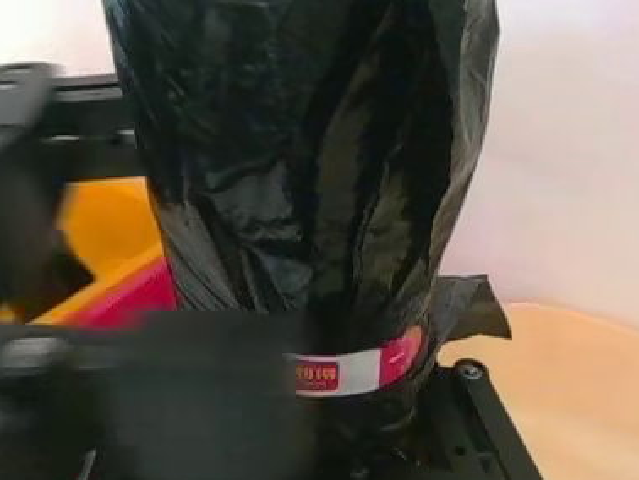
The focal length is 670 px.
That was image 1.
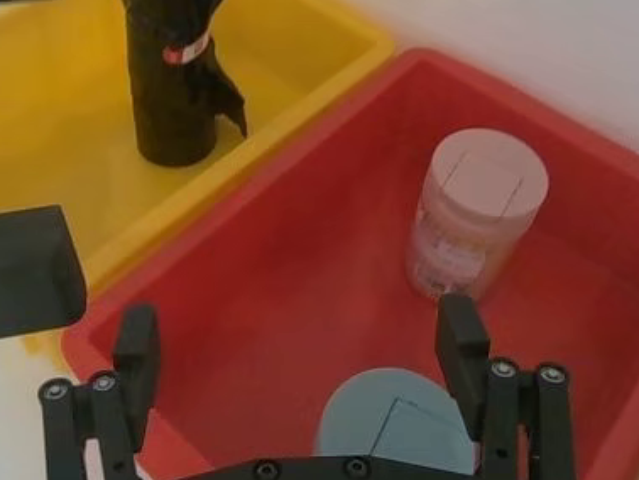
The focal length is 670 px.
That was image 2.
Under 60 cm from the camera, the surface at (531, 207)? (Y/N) Y.
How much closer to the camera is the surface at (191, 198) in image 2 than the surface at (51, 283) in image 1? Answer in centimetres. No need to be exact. 15 cm.
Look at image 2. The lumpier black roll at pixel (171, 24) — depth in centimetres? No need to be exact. Approx. 28 cm.
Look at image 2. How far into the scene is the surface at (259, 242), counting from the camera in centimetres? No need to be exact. Approx. 31 cm.
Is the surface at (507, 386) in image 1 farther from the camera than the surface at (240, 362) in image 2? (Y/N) Y.
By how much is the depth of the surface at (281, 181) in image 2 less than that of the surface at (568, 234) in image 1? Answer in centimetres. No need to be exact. 6 cm.
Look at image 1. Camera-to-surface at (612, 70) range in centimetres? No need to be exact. Approx. 30 cm.
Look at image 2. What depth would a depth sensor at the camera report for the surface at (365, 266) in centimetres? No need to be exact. Approx. 35 cm.
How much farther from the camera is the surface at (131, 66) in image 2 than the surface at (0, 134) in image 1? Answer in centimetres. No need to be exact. 21 cm.
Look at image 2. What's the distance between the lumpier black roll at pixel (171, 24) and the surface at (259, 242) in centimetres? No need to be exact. Approx. 11 cm.
